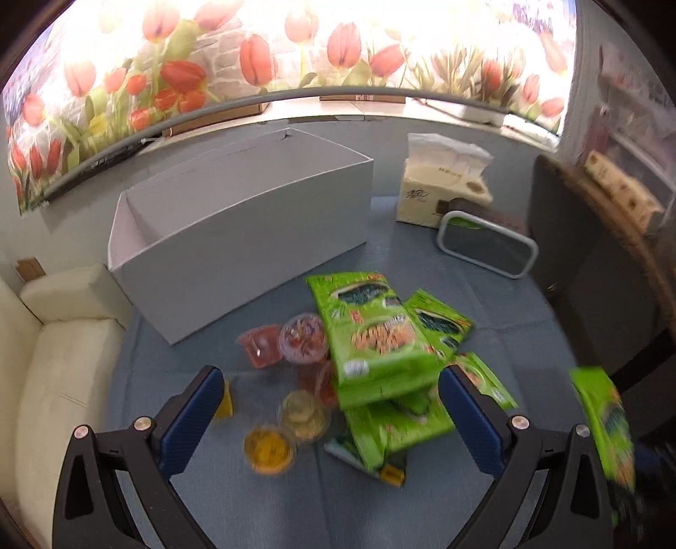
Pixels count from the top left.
Measured from the camera, the closer of the jelly cups at (292, 405) and the surface at (156, 341) is the jelly cups at (292, 405).
The tissue pack at (439, 190) is at a depth of 0.321 m.
The picture puts the open white cardboard box at (245, 228) at a depth of 0.223 m.
Of the surface at (431, 233) and the table at (204, 464), the lower depth value goes to the table at (204, 464).
The distance from the camera to the surface at (141, 246) is 0.292 m.
The distance between the lens and the surface at (196, 362) is 0.239 m.
